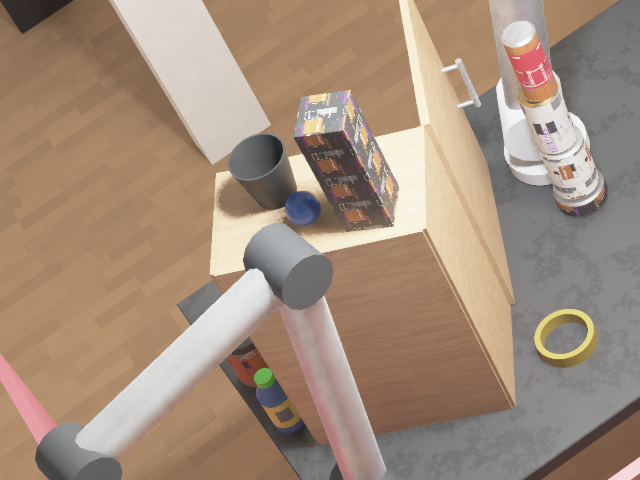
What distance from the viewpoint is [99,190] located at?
518.4cm

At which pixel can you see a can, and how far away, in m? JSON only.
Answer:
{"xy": [572, 170], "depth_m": 3.433}

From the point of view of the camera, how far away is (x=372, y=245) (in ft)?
9.923

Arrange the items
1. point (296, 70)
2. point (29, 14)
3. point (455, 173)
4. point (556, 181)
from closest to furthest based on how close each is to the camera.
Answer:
1. point (455, 173)
2. point (556, 181)
3. point (296, 70)
4. point (29, 14)

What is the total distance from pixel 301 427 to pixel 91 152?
1.974 m

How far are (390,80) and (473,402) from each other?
1.866m

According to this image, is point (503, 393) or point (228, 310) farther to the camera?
point (503, 393)

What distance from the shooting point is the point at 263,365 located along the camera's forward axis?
11.420 feet

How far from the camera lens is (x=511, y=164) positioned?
358.7cm

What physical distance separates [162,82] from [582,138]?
167.0cm

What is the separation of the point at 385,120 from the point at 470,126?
142.4cm

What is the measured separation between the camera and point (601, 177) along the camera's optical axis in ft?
11.490

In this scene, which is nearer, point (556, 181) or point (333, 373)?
point (333, 373)

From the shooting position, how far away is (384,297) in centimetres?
311.5

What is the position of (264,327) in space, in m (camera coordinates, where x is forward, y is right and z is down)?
(3.174, -0.081, 0.128)

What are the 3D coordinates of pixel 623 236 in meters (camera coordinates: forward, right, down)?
(3.455, 0.483, -0.006)

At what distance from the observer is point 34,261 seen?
16.772ft

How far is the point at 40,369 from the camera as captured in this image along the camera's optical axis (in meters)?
4.891
